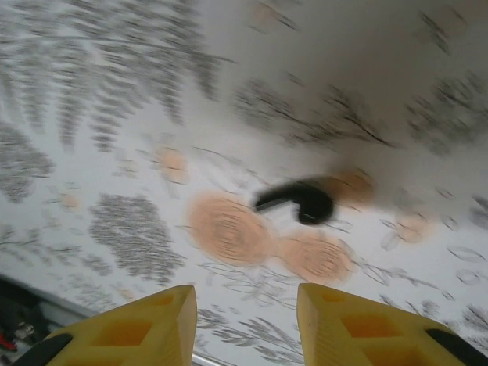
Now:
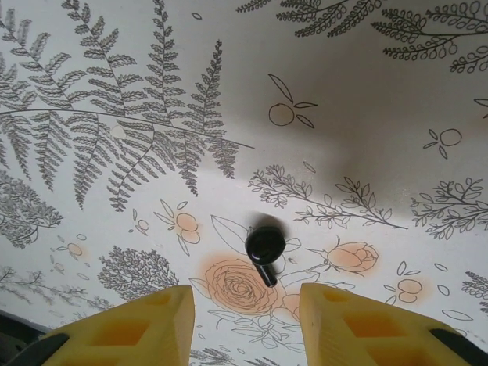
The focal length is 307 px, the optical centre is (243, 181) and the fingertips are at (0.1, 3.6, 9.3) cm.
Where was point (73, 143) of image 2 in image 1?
[57, 76]
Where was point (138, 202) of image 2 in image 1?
[124, 139]
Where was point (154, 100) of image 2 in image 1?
[134, 17]
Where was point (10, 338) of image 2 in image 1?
[14, 303]
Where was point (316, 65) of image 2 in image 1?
out of view
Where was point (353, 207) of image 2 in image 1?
[344, 125]
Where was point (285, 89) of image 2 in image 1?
out of view
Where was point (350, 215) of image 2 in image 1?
[342, 135]
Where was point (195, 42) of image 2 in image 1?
out of view
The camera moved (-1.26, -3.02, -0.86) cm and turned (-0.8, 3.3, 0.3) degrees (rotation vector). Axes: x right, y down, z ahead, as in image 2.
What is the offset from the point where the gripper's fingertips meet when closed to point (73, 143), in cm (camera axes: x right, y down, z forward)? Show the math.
In image 1: (57, 76)
Lens distortion: small
Without the rotation = (57, 76) rotated by (0.8, -3.3, -0.3) degrees = (30, 68)
Parallax in y = 68 - 143 = -75 px
Pixels from centre = 68 - 181 = -113 px
Depth = (focal length * move down - pixels from centre * move ahead) / parallax = (307 * (-3.02) - (-113) * (-0.86)) / (-75) = (-927.14 - 97.18) / (-75) = -1024.32 / (-75) = 13.7 cm
Right of the camera = (x - centre x) * depth / focal length = (73 - 243) * 13.7 / 307 = -7.6 cm
Down from the camera = (y - centre y) * depth / focal length = (143 - 181) * 13.7 / 307 = -1.7 cm
From the fingertips = (right, down, depth) - fingertips = (-7.6, -1.7, 13.7) - (0.1, 3.6, 9.3) = (-7.7, -5.3, 4.4) cm
Between the fingers? no
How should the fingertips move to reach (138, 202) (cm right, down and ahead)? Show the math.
In image 1: (124, 139)
Lens distortion: small
Without the rotation = (124, 139) rotated by (0.8, -3.3, -0.3) degrees = (103, 134)
Parallax in y = 134 - 202 = -68 px
Pixels from centre = 134 - 181 = -47 px
Depth = (focal length * move down - pixels from centre * move ahead) / parallax = (307 * (-3.02) - (-47) * (-0.86)) / (-68) = (-927.14 - 40.42) / (-68) = -967.56 / (-68) = 14.2 cm
Right of the camera = (x - centre x) * depth / focal length = (138 - 243) * 14.2 / 307 = -4.9 cm
Down from the camera = (y - centre y) * depth / focal length = (202 - 181) * 14.2 / 307 = 1.0 cm
From the fingertips = (right, down, depth) - fingertips = (-4.9, 1.0, 14.2) - (0.1, 3.6, 9.3) = (-5.0, -2.6, 4.9) cm
Between the fingers? no
